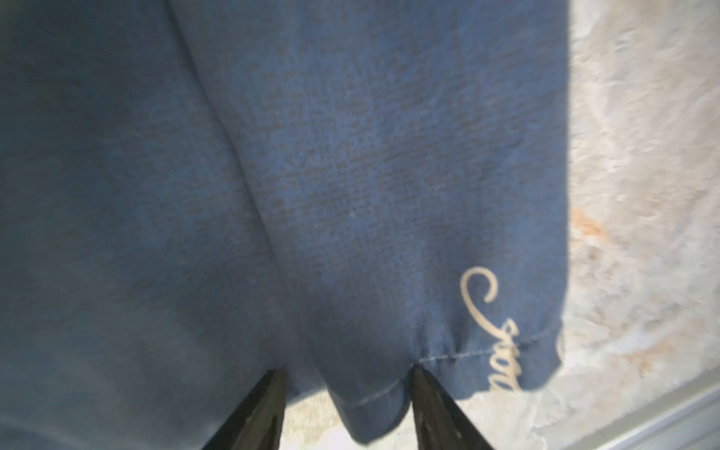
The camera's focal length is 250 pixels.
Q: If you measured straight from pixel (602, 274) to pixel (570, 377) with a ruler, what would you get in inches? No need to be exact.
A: about 2 in
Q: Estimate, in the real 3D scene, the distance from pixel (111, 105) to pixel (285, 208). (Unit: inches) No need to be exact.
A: about 2 in
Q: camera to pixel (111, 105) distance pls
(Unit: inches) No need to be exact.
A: about 3 in
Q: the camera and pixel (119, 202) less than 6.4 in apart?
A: yes
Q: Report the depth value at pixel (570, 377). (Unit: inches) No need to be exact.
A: about 5 in
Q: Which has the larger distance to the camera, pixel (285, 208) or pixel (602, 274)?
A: pixel (602, 274)
